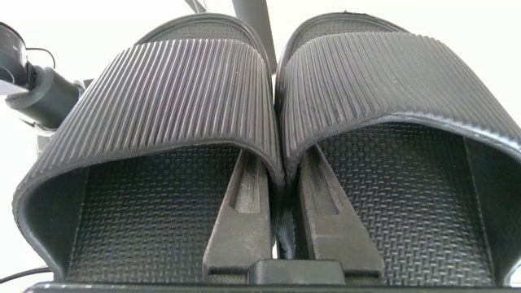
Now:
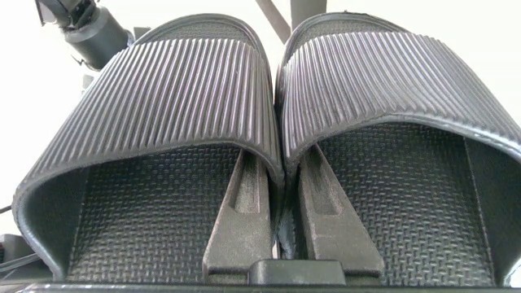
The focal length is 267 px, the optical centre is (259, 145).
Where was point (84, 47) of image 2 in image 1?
[33, 110]
